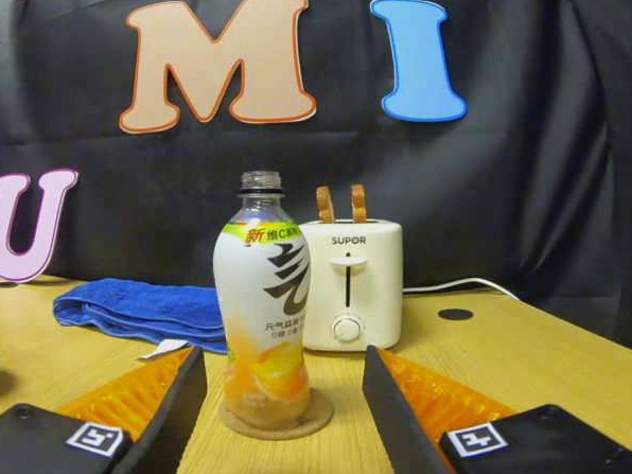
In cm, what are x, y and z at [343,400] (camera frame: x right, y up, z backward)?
(2.8, -17.3, -28.6)

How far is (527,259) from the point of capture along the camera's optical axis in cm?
64.5

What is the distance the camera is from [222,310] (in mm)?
217

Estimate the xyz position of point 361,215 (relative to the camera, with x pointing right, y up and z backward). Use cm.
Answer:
(6.1, 3.1, -45.3)

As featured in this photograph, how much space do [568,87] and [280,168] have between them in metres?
0.855

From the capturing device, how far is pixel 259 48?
0.576 meters

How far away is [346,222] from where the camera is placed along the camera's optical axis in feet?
1.486

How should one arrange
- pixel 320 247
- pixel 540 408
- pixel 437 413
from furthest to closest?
1. pixel 320 247
2. pixel 437 413
3. pixel 540 408

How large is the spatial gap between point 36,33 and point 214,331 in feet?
3.333

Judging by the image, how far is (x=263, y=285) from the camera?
0.659ft

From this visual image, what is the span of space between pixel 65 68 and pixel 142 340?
2.475 ft

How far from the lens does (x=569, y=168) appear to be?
665mm

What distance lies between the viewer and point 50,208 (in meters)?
0.620

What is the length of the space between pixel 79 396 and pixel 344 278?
12.25 inches

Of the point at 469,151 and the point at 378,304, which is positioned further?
the point at 469,151

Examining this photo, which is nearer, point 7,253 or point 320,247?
point 320,247

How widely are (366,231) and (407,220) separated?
1.099ft

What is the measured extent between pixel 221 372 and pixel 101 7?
3.047 feet

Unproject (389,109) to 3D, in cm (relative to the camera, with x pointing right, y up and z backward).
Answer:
(15.8, 29.5, -65.4)

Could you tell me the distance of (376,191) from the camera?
0.670m

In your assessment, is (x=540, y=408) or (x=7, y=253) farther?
(x=7, y=253)

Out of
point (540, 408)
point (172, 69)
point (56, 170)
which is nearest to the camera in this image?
point (540, 408)

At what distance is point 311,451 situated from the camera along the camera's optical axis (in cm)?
20.8
